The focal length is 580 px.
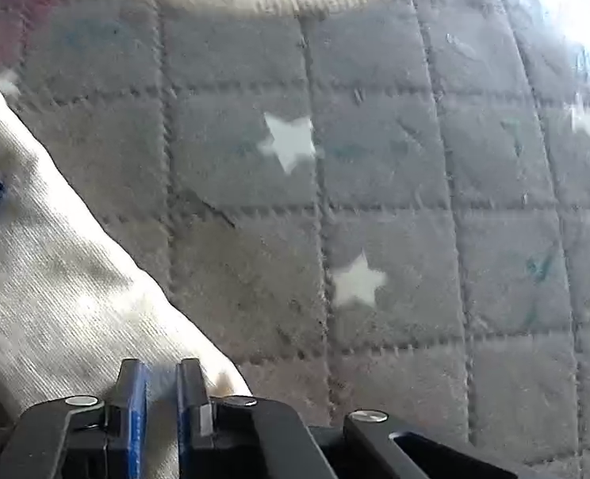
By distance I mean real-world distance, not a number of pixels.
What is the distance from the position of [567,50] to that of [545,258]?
0.372 feet

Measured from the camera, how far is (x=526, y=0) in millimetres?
271

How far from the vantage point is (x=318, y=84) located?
22.6cm

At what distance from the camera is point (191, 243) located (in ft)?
0.65

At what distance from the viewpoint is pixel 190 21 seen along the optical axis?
22.3 centimetres

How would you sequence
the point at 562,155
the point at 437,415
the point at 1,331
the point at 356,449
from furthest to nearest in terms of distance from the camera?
the point at 562,155, the point at 437,415, the point at 1,331, the point at 356,449

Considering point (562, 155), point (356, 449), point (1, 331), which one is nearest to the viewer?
point (356, 449)

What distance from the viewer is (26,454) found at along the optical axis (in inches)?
2.75

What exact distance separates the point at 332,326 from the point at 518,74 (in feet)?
0.48

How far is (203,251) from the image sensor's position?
197 mm

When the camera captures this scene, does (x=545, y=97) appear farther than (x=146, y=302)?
Yes

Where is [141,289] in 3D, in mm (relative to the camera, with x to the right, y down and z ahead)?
(-45, 15, 173)

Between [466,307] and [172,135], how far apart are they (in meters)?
0.12

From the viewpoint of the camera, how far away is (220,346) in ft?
0.62

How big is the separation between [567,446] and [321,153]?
0.15 m

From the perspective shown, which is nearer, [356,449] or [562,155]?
[356,449]

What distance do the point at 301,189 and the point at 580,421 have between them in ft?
0.47

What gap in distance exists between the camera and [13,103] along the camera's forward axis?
0.20 metres

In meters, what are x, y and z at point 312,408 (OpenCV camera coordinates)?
(0.007, 0.055, 0.190)

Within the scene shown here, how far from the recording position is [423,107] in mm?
234

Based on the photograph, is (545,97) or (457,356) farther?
(545,97)

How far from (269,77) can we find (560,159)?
0.434 feet

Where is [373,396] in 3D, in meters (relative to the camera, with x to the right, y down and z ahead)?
(0.028, 0.052, 0.196)
